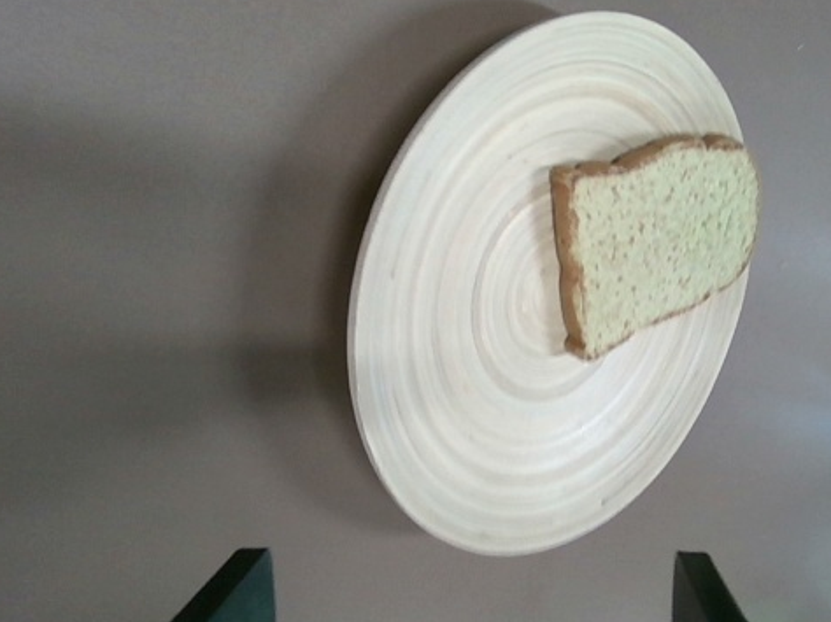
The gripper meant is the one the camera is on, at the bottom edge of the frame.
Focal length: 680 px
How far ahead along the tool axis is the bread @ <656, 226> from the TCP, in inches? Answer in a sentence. The remaining forward travel before the fingers are even with the bread @ <656, 226> is 9.9 inches.
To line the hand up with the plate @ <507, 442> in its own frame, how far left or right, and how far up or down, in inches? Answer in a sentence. To center the plate @ <507, 442> on the tool axis, the gripper moves 0.2 inches right and 0.9 inches down.
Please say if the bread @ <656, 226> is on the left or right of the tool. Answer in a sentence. For alignment with the bread @ <656, 226>, the direction of travel is right.
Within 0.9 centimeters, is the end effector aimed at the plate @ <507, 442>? Nope
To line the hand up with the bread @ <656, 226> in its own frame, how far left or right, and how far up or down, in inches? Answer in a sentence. To line the gripper up with the bread @ <656, 226> in its own frame, it should move 3.7 inches right and 4.1 inches up.
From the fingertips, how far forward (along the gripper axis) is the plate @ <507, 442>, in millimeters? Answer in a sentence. Depth-wise, along the approach, the plate @ <507, 442> lies in front of the fingers by 237 millimeters.
